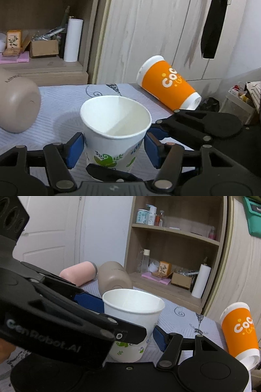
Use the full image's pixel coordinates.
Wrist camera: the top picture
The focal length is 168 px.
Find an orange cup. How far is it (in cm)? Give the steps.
Location: (169, 86)
Edge pixels: (156, 99), (180, 75)
Size in the image = √((180 - 156)² + (99 - 75)²) = 34 px
True size ≈ 7.1 cm
Depth = focal length · true size / size in the image = 168 · 7.1 / 34 = 35.1 cm
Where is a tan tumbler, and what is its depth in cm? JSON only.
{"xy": [3, 97], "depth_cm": 16.7}
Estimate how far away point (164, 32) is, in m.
0.66
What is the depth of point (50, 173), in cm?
6.7
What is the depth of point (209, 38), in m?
0.65
